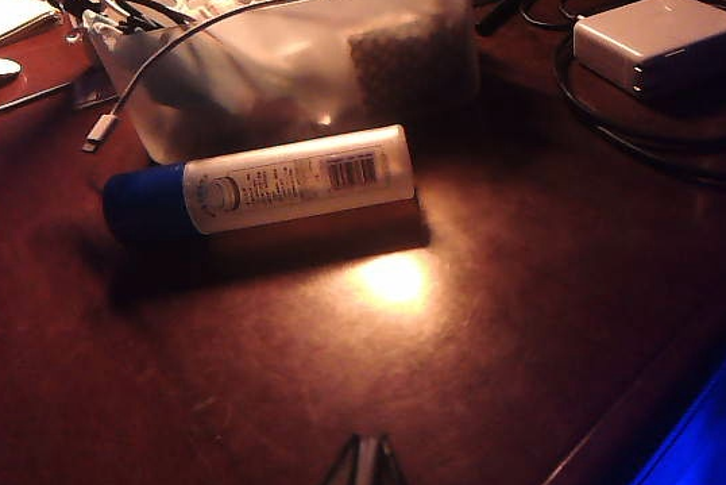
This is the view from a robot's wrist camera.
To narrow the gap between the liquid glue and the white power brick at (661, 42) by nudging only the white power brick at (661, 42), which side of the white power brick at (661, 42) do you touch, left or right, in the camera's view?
right

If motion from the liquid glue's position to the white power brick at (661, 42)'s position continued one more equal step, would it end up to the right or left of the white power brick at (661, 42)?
right

